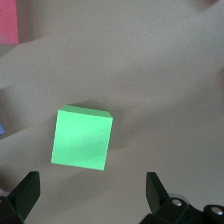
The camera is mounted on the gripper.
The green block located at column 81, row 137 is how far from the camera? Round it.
Somewhere near 20cm.
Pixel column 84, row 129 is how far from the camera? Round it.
Somewhere near 19cm.
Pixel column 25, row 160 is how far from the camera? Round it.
Somewhere near 25cm.
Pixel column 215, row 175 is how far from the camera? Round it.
Somewhere near 29cm.
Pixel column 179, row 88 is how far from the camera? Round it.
Somewhere near 26cm.
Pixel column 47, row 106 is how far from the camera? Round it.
Somewhere near 25cm.
